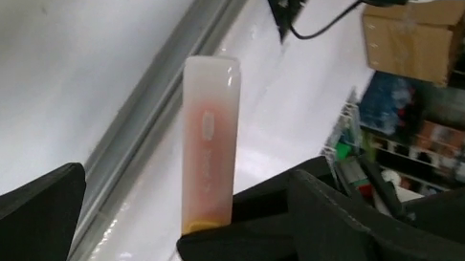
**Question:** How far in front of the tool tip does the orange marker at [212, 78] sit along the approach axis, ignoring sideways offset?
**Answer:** 3.0 cm

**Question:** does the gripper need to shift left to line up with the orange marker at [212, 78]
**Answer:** nope

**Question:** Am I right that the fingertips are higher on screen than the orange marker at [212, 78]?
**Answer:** nope

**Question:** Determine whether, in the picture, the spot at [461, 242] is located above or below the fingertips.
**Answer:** below

